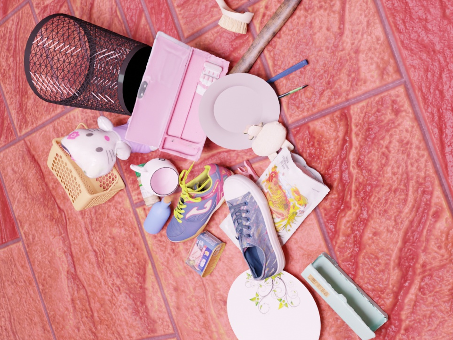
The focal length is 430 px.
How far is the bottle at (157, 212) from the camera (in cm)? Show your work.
Opposite edges: (169, 195), (149, 233)
Real size: about 10.5 cm
Size in the image = sqrt((169 - 149)^2 + (233 - 195)^2) = 43 px
Distance = focal length * real size / size in the image = 430 * 10.5 / 43 = 105.0 cm
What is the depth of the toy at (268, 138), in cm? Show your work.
Opposite edges: (253, 124), (272, 161)
Real size: about 8.7 cm
Size in the image = sqrt((272 - 253)^2 + (161 - 124)^2) = 42 px
Distance = focal length * real size / size in the image = 430 * 8.7 / 42 = 89.1 cm
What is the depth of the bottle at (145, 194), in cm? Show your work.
Opposite edges: (136, 165), (153, 204)
Real size: about 10.9 cm
Size in the image = sqrt((153 - 136)^2 + (204 - 165)^2) = 43 px
Distance = focal length * real size / size in the image = 430 * 10.9 / 43 = 109.0 cm
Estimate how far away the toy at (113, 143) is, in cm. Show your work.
Opposite edges: (61, 140), (156, 149)
Real size: about 23.0 cm
Size in the image = sqrt((156 - 61)^2 + (149 - 140)^2) = 95 px
Distance = focal length * real size / size in the image = 430 * 23.0 / 95 = 104.1 cm
